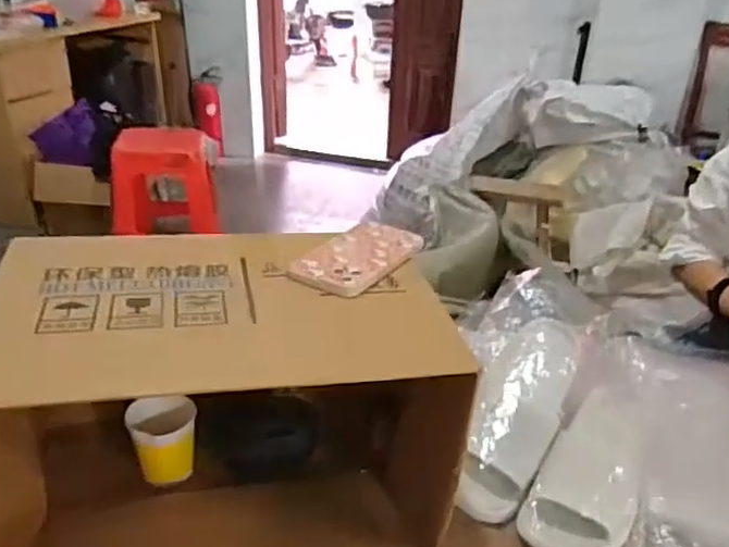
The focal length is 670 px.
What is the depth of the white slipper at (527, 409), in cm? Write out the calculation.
Opposite edges: (531, 321), (504, 524)
Physical span across the view: about 24.5 cm
Span in pixels = sqrt((531 - 504)^2 + (524 - 321)^2) = 205 px
Depth = focal length * physical span / span in pixels = 670 * 24.5 / 205 = 80.1 cm
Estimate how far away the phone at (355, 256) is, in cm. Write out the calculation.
Opposite edges: (287, 274), (423, 241)
Physical span across the view: about 14.7 cm
Span in pixels = sqrt((423 - 287)^2 + (274 - 241)^2) = 140 px
Depth = focal length * physical span / span in pixels = 670 * 14.7 / 140 = 70.3 cm
